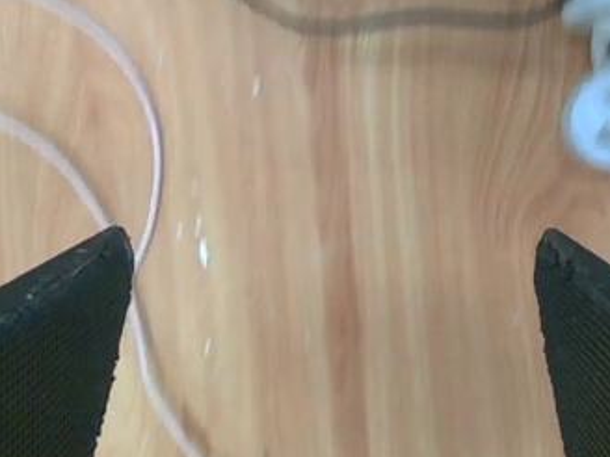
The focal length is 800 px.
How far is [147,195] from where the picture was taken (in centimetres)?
32.8

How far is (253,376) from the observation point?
1.102 feet

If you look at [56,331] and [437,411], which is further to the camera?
[437,411]

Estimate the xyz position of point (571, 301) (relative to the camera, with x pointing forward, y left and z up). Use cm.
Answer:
(12.0, -4.1, -1.1)

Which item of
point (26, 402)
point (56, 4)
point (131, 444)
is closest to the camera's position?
point (26, 402)

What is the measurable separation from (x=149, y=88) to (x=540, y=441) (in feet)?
0.710

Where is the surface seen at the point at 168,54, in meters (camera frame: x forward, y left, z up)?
(0.321, 0.054, 0.070)

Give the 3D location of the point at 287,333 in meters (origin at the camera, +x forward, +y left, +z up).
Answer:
(0.334, 0.006, -0.042)

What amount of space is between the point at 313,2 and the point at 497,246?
125 mm

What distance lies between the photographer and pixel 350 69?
320 mm

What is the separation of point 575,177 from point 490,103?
47 millimetres

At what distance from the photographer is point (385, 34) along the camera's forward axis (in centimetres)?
31.8

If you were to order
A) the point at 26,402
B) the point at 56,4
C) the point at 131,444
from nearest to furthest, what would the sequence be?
the point at 26,402, the point at 56,4, the point at 131,444

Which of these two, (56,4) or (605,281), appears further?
(56,4)

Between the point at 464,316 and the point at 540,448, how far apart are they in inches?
2.53

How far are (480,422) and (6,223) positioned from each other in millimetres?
209

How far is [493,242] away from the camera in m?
0.327

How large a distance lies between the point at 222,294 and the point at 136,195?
0.173 feet

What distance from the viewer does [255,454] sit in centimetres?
34.0

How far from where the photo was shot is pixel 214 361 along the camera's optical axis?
1.101ft

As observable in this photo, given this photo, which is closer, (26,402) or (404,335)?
(26,402)

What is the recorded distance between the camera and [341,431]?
338 millimetres

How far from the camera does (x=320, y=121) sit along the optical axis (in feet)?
1.060
